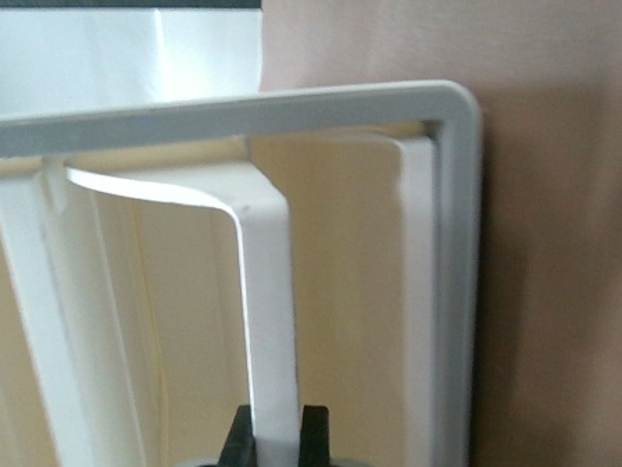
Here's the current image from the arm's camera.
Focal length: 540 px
**Question:** how far away is point x=18, y=127 from the camera in this shot
(in m)
**Answer:** It's roughly 0.154 metres from the lens.

**Question:** how far away is point x=483, y=9 from the camera in this shot
(in m)
**Answer:** It's roughly 0.197 metres from the lens.

**Question:** how far away is point x=247, y=457 from the camera in this shot
(in m)
**Answer:** It's roughly 0.129 metres from the lens.

